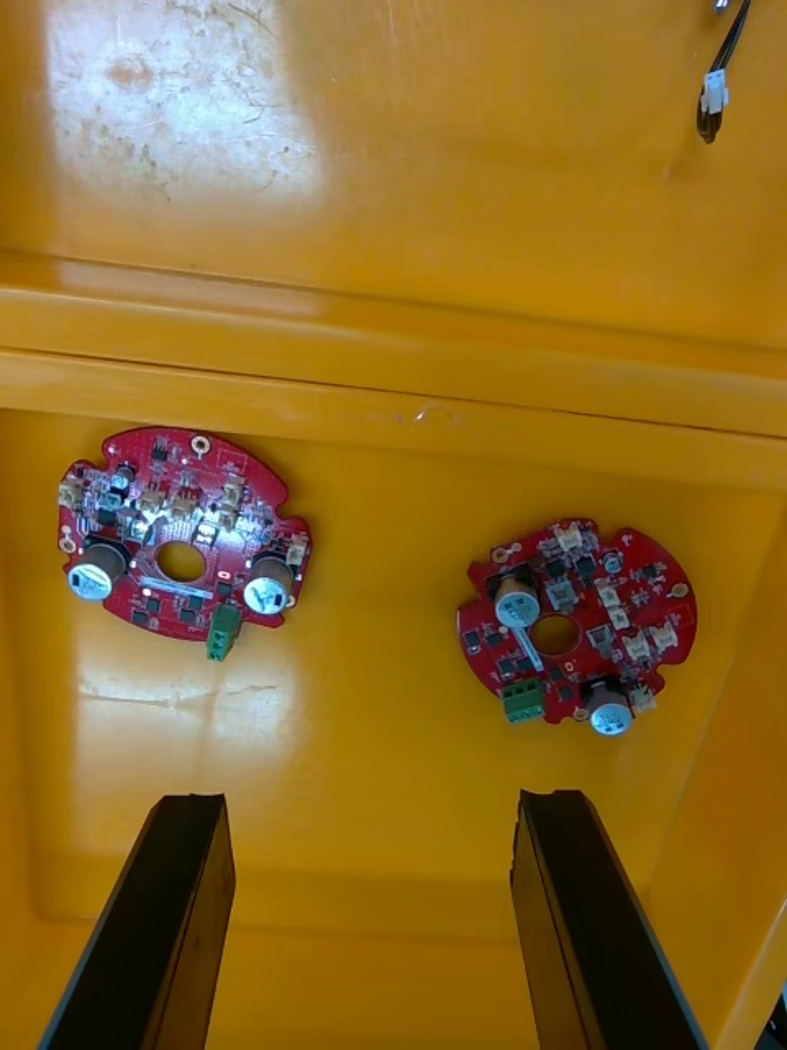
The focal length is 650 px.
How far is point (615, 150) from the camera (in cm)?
20.4
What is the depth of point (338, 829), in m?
0.301
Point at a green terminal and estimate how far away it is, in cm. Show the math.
Pixel: (520, 701)
Edge pixels: (504, 705), (544, 695)
Span in pixels = √((544 - 504)² + (705 - 695)²) = 41 px
Physical span ≈ 1.7 cm
Depth = focal length · physical span / span in pixels = 650 · 1.7 / 41 = 27.0 cm
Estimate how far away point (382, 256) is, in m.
0.214
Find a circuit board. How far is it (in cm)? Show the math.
Pixel: (627, 607)
Edge pixels: (458, 630), (696, 608)
Span in pixels = √((696 - 458)² + (630 - 608)²) = 239 px
Physical span ≈ 9.2 cm
Depth = focal length · physical span / span in pixels = 650 · 9.2 / 239 = 25.0 cm
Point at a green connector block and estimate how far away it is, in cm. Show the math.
Pixel: (225, 625)
Edge pixels: (218, 659), (228, 606)
Span in pixels = √((228 - 218)² + (659 - 606)²) = 54 px
Physical span ≈ 2.0 cm
Depth = focal length · physical span / span in pixels = 650 · 2.0 / 54 = 24.1 cm
